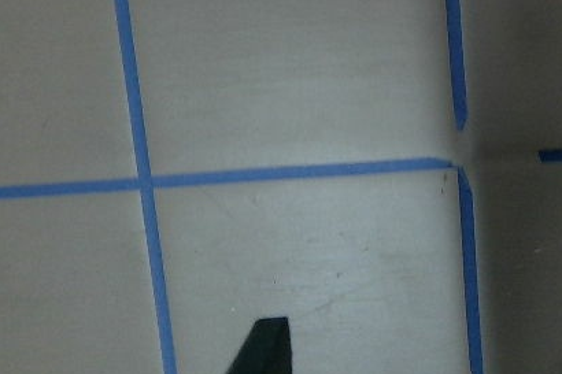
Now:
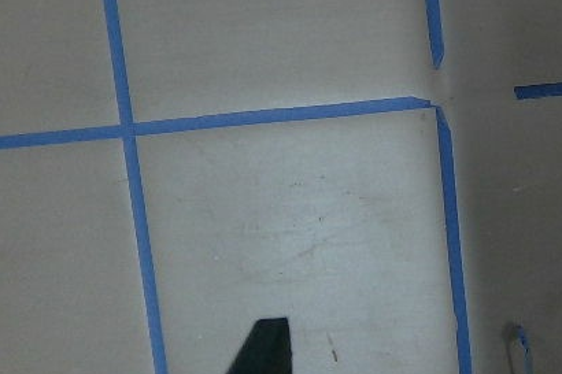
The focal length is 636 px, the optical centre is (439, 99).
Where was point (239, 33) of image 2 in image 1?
[259, 90]
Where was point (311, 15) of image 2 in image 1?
[333, 74]
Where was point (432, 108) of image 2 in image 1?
[454, 169]
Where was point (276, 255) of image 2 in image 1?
[293, 310]
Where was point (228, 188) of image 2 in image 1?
[246, 243]
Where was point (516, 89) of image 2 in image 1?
[539, 153]
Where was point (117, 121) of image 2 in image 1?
[135, 174]
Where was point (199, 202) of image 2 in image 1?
[217, 255]
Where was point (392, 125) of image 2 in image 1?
[413, 185]
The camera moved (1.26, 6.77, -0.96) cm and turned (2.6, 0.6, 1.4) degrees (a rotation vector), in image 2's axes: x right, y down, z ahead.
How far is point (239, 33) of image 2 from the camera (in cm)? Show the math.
In image 1: (259, 90)
Lens distortion: small
Without the rotation = (259, 90) rotated by (-2.6, -0.6, -1.4) degrees = (252, 123)
Shift in y = 123 − 33 = 90 px
Pixels from centre = 123 − 99 = 24 px
Depth = (focal length × move down − pixels from centre × move ahead) / shift = (636 × 6.77 − 24 × (-0.96)) / 90 = (4305.72 − (-23.04)) / 90 = 4328.76 / 90 = 48.1 cm
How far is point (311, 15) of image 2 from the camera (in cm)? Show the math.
In image 1: (333, 74)
Lens distortion: small
Without the rotation = (333, 74) rotated by (-2.6, -0.6, -1.4) degrees = (326, 106)
Shift in y = 106 − 15 = 91 px
Pixels from centre = 106 − 99 = 7 px
Depth = (focal length × move down − pixels from centre × move ahead) / shift = (636 × 6.77 − 7 × (-0.96)) / 91 = (4305.72 − (-6.72)) / 91 = 4312.44 / 91 = 47.4 cm
